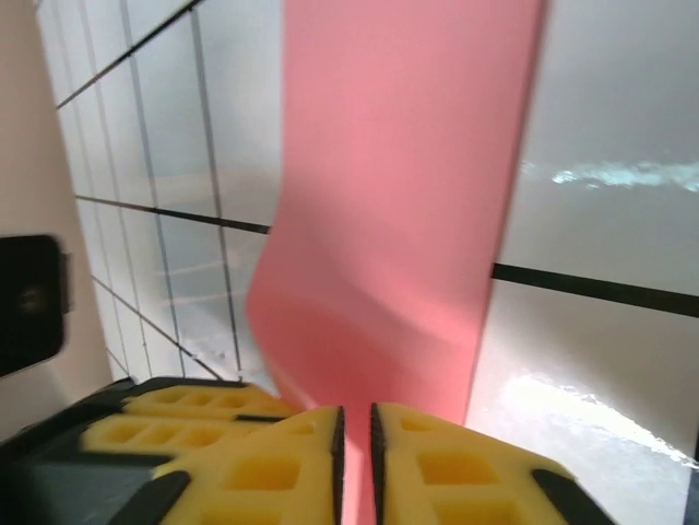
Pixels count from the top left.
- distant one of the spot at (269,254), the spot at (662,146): spot at (269,254)
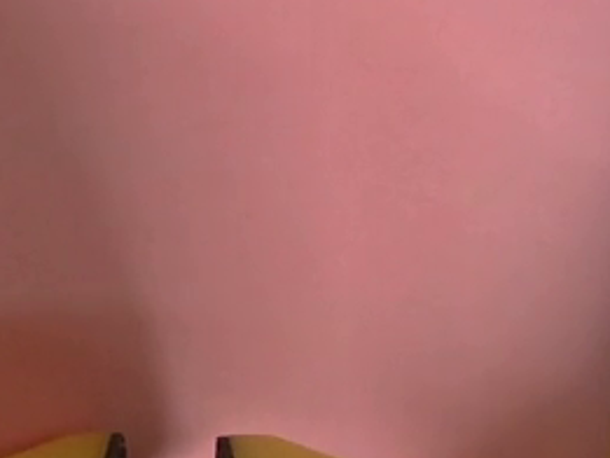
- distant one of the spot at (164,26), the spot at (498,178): spot at (498,178)
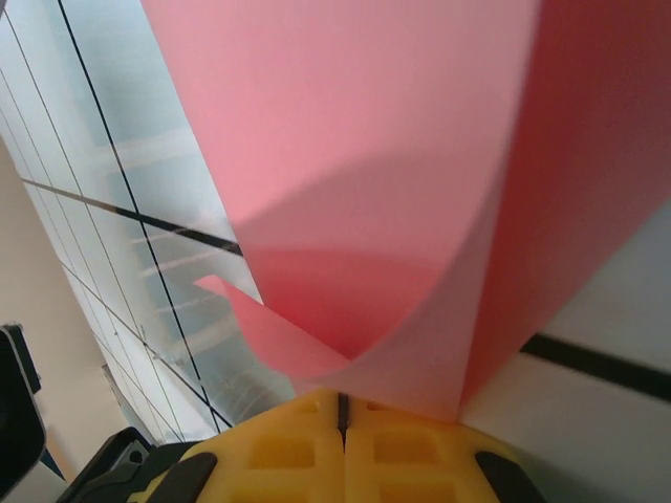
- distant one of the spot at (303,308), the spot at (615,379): spot at (303,308)
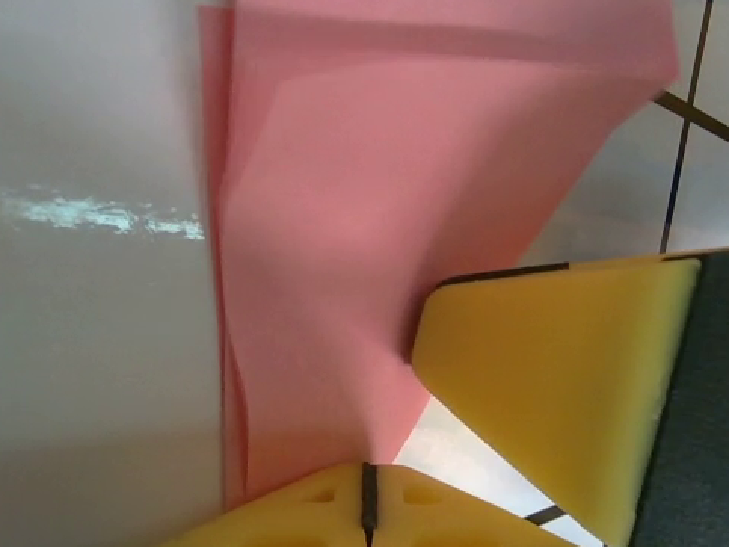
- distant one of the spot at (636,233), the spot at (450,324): spot at (636,233)
